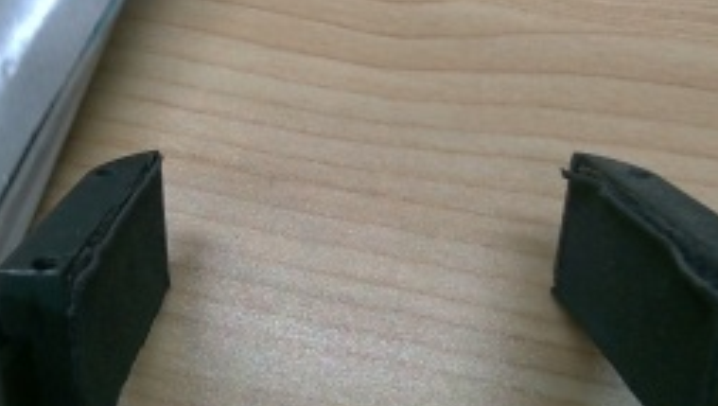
Input: Need depth of the spot at (157,41) from the camera. No need to be exact.
Output: 0.13 m
Input: Need depth of the spot at (376,24) from the camera. No need to be exact.
Output: 0.13 m
Input: Need depth of the spot at (515,225) from the camera. No need to be exact.
Output: 0.11 m
Input: Need depth of the spot at (407,350) from the camera. No need to be exact.
Output: 0.10 m
Input: Need depth of the spot at (617,75) from the camera. No need to be exact.
Output: 0.13 m
Input: Need depth of the spot at (191,21) from the camera. No need to be exact.
Output: 0.13 m
Input: How far away from the viewer does the spot at (188,44) sit? No need to be exact.
Output: 0.13 m
